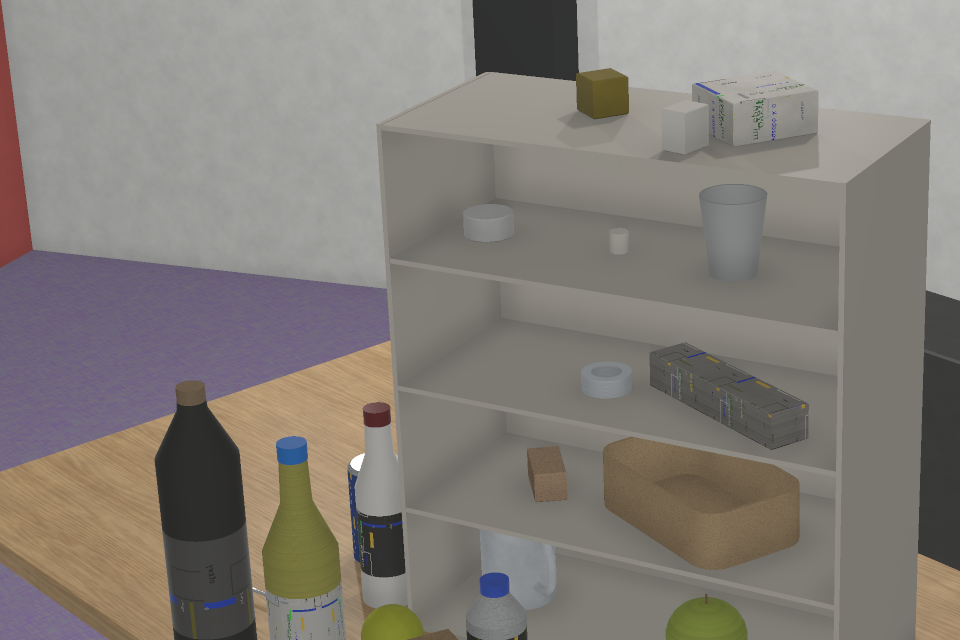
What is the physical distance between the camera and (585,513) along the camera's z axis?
2283 mm

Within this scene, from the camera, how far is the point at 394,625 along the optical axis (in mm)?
2258

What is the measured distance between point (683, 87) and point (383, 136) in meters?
3.073

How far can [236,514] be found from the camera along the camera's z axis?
2.257 m

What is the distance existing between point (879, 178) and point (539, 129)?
1.114ft

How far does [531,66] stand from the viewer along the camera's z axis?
514.6cm

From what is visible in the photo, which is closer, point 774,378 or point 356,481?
point 774,378

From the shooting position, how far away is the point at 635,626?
7.675 feet

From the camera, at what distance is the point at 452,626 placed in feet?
7.735

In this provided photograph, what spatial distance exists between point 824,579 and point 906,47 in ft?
9.805

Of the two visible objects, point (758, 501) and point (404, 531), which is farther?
point (404, 531)

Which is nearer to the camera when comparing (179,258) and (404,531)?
(404,531)

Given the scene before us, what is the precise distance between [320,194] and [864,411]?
12.256 feet

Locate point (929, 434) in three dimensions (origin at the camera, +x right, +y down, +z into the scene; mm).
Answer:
(826, 210, 3996)

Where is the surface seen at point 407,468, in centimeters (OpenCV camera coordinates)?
(-7.7, 15.8, 230.7)

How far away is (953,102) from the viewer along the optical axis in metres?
4.915

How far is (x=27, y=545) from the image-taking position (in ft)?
8.528
